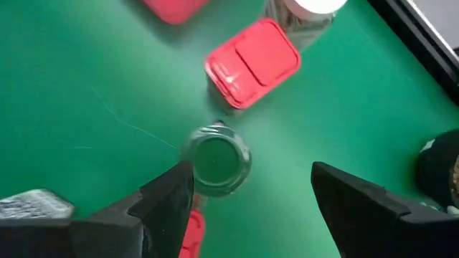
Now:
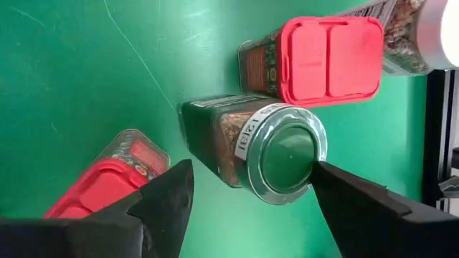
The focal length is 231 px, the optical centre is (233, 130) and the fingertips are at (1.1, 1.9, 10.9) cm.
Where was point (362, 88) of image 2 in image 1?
[286, 65]
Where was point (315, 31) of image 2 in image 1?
[228, 54]
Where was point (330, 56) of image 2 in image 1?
[248, 61]
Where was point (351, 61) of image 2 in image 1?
[264, 55]
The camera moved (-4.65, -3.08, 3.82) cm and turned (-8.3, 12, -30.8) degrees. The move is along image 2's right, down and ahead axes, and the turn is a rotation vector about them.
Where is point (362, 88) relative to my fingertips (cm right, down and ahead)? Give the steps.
Same point in image 1: (286, 65)
Lens distortion: small
Corrected for the turn = (286, 65) rotated by (8.3, -12, 30.8) degrees = (274, 57)
Shift in x = 274 - 362 = -88 px
Pixels from centre = 274 - 233 = 41 px
Depth = (focal length * move right - pixels from centre * move ahead) / shift = (231 * (-4.65) - 41 * 3.82) / (-88) = (-1074.15 - 156.62) / (-88) = -1230.77 / (-88) = 14.0 cm
Right of the camera = (x - centre x) * depth / focal length = (362 - 233) * 14.0 / 231 = 7.8 cm
Down from the camera = (y - centre y) * depth / focal length = (88 - 130) * 14.0 / 231 = -2.5 cm
From the fingertips = (right, down, depth) - fingertips = (7.8, -2.5, 14.0) - (1.1, 1.9, 10.9) = (6.7, -4.4, 3.1) cm
Would closing now pinch that exact spot? no
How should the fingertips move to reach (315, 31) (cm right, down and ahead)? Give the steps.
Same point in image 1: (228, 54)
Lens distortion: small
Corrected for the turn = (228, 54) rotated by (8.3, -12, 30.8) degrees = (231, 11)
Shift in x = 231 - 315 = -84 px
Pixels from centre = 231 - 233 = -2 px
Depth = (focal length * move right - pixels from centre * move ahead) / shift = (231 * (-4.65) - (-2) * 3.82) / (-84) = (-1074.15 - (-7.64)) / (-84) = -1066.51 / (-84) = 12.7 cm
Right of the camera = (x - centre x) * depth / focal length = (315 - 233) * 12.7 / 231 = 4.5 cm
Down from the camera = (y - centre y) * depth / focal length = (31 - 130) * 12.7 / 231 = -5.4 cm
From the fingertips = (right, down, depth) - fingertips = (4.5, -5.4, 12.7) - (1.1, 1.9, 10.9) = (3.4, -7.3, 1.8) cm
Would closing now pinch that exact spot? no
